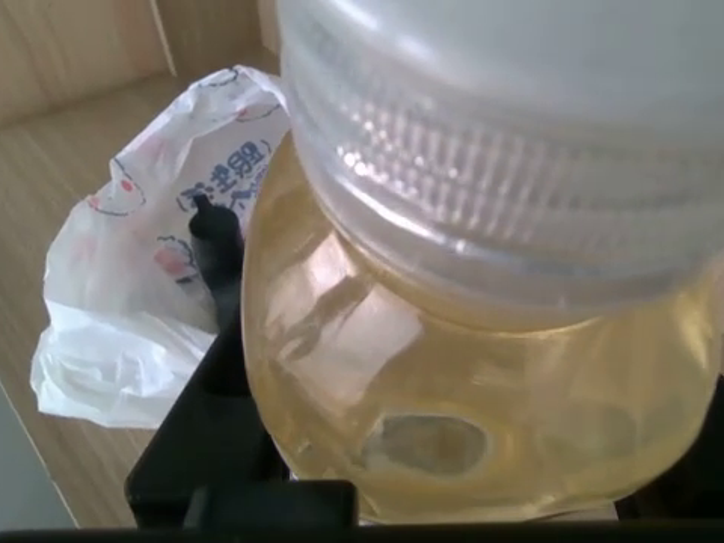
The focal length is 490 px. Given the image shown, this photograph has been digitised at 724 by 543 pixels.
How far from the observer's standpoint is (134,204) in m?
0.44

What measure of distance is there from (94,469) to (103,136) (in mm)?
409

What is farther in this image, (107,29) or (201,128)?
(107,29)

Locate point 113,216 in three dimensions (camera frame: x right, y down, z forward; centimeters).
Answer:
(-20.4, -4.5, 41.5)

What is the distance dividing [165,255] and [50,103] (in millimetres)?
352

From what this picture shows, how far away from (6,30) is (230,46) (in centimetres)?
25.8

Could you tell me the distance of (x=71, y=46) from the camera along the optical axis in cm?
61.3

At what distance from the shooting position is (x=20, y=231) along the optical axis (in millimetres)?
490

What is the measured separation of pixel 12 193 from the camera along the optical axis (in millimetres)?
526

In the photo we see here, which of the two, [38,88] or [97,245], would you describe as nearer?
[97,245]

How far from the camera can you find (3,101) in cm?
60.6

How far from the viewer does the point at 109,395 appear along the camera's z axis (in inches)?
12.58

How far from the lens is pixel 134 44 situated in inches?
25.66

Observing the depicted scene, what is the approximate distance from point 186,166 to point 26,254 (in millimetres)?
169

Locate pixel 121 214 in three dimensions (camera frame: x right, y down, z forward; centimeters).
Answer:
(-20.1, -4.7, 42.2)

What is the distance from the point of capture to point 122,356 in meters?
0.31

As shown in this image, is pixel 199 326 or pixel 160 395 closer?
pixel 160 395

